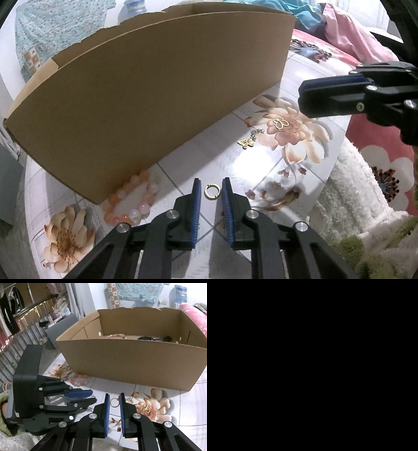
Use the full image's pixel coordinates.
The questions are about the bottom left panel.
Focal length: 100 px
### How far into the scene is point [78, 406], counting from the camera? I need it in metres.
Around 0.163 m.

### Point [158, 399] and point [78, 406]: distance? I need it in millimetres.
Around 148 mm.

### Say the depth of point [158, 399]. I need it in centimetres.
Around 16.1 cm.

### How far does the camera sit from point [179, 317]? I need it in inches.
Around 8.4 in.

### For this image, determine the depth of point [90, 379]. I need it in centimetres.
Around 24.5 cm.

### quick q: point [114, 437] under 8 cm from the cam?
No.

